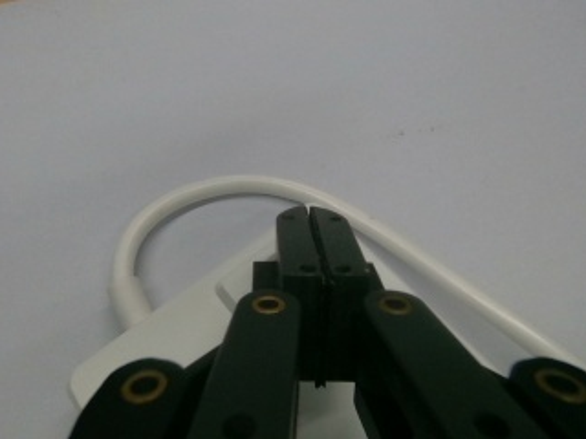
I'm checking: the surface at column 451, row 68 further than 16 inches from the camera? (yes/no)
no
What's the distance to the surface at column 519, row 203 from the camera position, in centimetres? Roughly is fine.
about 16 centimetres
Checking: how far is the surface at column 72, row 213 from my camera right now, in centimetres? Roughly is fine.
about 14 centimetres
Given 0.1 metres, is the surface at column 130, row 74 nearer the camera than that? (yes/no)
no
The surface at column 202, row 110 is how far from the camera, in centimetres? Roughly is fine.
about 17 centimetres
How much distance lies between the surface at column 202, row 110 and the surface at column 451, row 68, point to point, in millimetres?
about 123 millimetres
